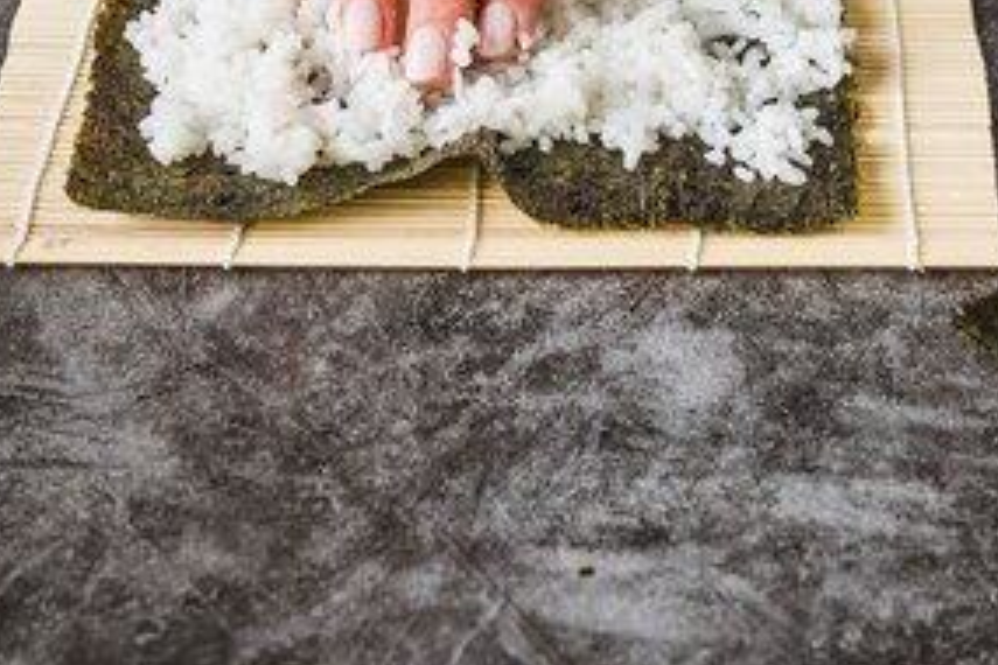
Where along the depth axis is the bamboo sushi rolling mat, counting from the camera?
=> 90.7 cm.
